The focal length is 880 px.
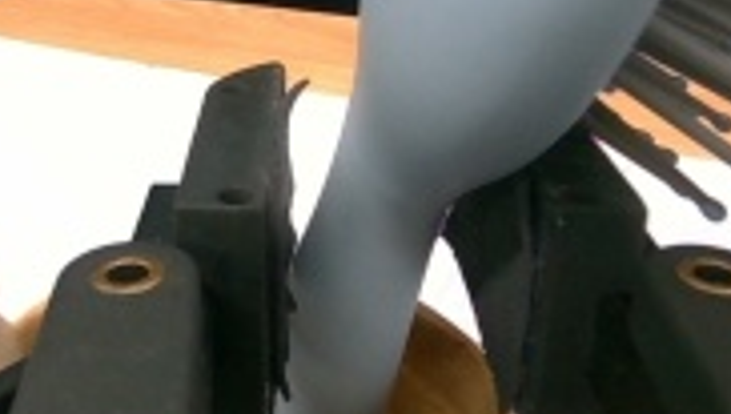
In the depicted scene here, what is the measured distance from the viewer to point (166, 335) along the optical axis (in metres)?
0.067

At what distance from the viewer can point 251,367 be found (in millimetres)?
82

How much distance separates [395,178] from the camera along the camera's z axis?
0.276 ft

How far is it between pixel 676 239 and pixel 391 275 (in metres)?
0.171

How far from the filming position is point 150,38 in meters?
0.426

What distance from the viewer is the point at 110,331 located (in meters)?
0.067

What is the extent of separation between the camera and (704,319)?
0.069m

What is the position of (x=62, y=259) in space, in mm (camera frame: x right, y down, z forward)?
(-93, 16, 265)

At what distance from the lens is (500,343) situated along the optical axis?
0.087 m

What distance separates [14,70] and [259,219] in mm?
338

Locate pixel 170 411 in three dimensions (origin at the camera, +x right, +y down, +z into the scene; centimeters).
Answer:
(-1.3, 1.4, 6.0)

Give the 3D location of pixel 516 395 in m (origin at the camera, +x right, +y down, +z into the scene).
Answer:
(0.014, 0.018, 0.086)

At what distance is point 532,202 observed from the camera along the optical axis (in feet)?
0.271

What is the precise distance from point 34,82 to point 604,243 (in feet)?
1.097

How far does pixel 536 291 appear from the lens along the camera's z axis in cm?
8.1

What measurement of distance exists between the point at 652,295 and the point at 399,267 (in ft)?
0.086
